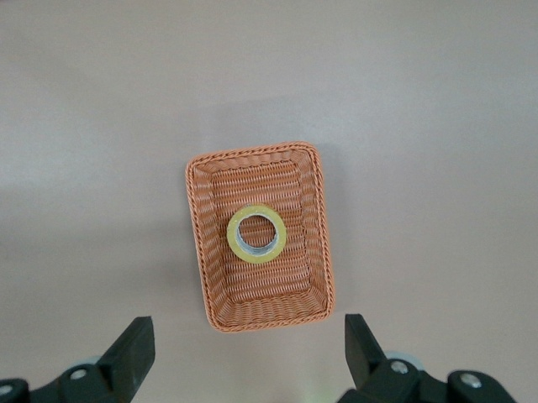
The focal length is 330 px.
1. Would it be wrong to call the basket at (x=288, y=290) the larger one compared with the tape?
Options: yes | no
no
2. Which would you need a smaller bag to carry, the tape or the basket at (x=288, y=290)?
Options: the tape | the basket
the tape
